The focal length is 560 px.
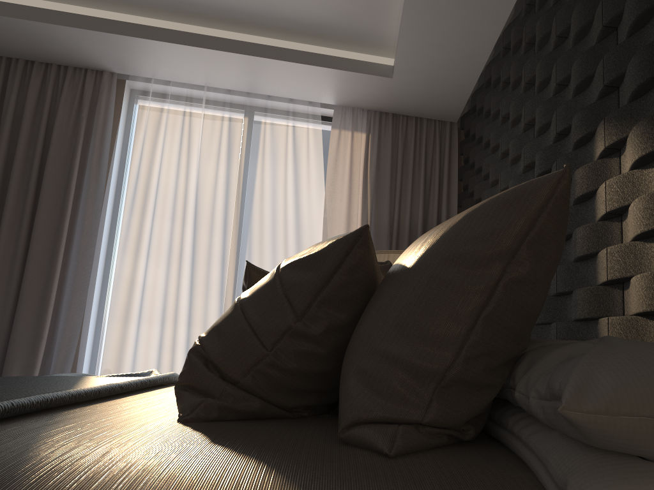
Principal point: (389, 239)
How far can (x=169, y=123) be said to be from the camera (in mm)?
3856

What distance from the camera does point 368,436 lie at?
87 cm

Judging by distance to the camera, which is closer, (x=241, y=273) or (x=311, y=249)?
(x=311, y=249)

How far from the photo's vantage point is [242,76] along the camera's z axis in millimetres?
3775

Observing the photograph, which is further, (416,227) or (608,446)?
(416,227)

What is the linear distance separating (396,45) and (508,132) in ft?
3.35

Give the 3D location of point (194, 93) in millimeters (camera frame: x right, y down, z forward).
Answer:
(-1374, -1034, 3976)

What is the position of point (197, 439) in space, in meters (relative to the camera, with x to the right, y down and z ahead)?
(-0.30, 0.32, 0.89)

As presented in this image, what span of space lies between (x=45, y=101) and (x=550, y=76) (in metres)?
3.21

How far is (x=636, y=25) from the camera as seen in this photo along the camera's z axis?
61.6 inches

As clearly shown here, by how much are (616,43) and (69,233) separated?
3377 millimetres

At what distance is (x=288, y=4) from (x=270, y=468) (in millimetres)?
3029

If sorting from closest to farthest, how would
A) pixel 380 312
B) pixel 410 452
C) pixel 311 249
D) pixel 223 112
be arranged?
pixel 410 452
pixel 380 312
pixel 311 249
pixel 223 112

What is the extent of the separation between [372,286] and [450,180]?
10.4 feet

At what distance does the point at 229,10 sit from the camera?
3.33m

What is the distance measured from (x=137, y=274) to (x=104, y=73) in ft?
4.51

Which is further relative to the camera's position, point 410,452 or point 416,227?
point 416,227

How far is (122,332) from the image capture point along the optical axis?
358cm

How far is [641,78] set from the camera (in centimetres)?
148

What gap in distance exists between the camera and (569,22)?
6.86 ft

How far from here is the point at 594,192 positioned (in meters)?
1.78

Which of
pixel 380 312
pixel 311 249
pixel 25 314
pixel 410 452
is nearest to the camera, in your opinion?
pixel 410 452

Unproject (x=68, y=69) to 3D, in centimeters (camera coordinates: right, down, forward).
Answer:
(-214, -114, 375)
